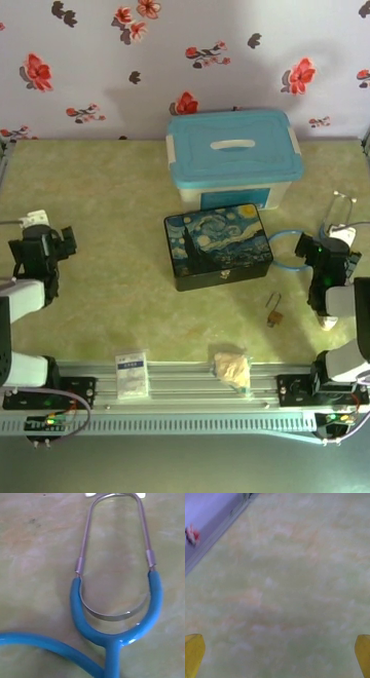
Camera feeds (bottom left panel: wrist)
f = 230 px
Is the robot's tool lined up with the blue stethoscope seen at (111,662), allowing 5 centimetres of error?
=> yes
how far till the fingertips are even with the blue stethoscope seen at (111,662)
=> 3.0 centimetres or so.
